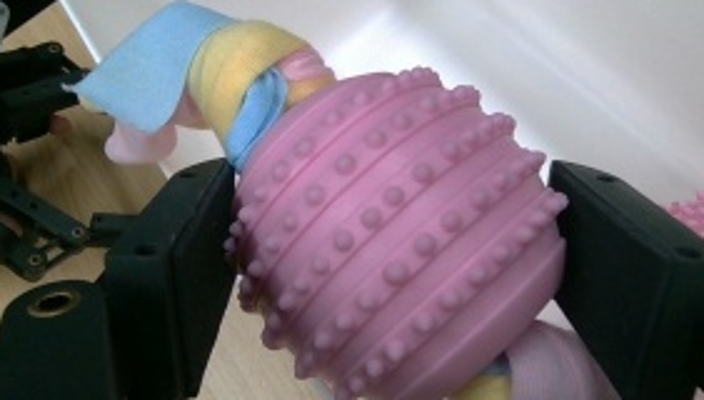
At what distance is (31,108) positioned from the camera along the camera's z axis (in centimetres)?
27.6

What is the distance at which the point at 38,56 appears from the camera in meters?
0.281

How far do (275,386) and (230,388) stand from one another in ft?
0.075

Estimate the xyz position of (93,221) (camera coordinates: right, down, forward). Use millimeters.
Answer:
(-127, 10, 265)

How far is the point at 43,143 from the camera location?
34.2 cm

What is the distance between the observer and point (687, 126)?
244 millimetres

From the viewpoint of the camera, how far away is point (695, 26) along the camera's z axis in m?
0.207

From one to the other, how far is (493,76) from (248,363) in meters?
0.195

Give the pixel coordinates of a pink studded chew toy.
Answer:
[393,243]

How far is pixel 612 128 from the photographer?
0.879 feet

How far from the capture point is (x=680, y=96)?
237 mm

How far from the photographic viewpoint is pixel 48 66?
28.5cm

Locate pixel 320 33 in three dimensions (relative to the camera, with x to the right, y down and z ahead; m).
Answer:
(-0.018, -0.093, 0.302)
